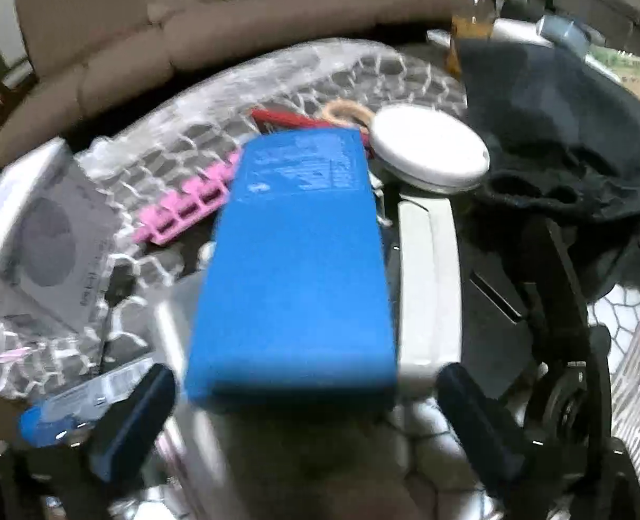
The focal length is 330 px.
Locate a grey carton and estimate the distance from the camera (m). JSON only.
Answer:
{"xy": [39, 234], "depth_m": 0.152}

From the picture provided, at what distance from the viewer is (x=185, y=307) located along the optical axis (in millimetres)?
153

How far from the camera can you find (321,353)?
0.341ft

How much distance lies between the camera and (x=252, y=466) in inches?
4.23

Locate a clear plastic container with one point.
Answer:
(174,313)

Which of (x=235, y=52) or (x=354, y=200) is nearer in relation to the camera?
(x=354, y=200)

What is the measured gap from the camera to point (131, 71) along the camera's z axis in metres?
0.649

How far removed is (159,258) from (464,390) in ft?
0.707

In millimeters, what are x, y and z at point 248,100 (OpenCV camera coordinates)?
(-79, -181, 332)

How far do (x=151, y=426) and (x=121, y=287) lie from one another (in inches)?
6.06

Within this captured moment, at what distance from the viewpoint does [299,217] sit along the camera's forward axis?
145mm

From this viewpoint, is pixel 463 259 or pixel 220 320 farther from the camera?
pixel 463 259

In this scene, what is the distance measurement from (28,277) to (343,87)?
35.4 centimetres

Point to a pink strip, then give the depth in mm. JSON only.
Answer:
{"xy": [187, 207], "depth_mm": 222}

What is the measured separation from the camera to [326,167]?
6.61 inches

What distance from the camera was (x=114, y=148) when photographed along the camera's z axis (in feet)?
1.007

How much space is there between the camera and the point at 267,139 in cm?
19.3

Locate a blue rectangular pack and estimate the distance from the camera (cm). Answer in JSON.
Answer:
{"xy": [298, 260], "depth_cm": 13.0}

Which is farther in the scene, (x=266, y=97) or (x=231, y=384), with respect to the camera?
(x=266, y=97)

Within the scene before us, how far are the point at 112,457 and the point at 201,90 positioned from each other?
377 millimetres

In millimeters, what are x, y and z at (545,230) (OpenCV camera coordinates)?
(108, -16, 130)
